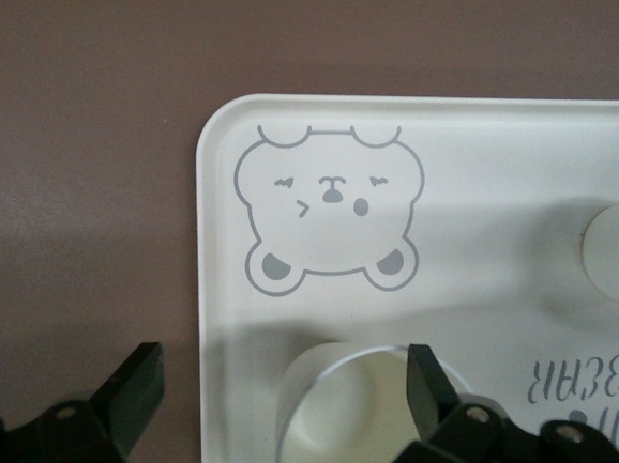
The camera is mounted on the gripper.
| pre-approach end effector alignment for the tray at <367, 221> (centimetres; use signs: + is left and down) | [-4.1, -5.1] |
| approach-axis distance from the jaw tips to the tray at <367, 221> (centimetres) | 6.7 |
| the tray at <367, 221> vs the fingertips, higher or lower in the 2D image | higher |
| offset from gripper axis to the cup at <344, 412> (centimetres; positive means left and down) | [-2.8, 4.8] |
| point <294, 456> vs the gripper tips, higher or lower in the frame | lower |
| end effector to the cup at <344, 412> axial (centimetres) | 4.9 |
